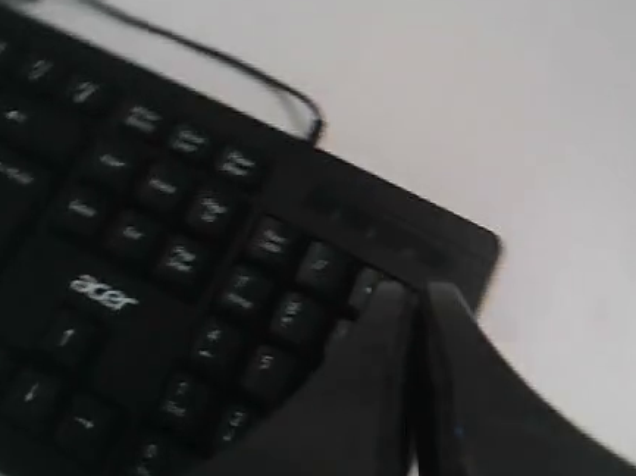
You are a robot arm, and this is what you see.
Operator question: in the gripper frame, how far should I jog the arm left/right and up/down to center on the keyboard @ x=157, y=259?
0.079 m to the left, then 0.033 m down.
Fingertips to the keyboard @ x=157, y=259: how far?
0.137 m.
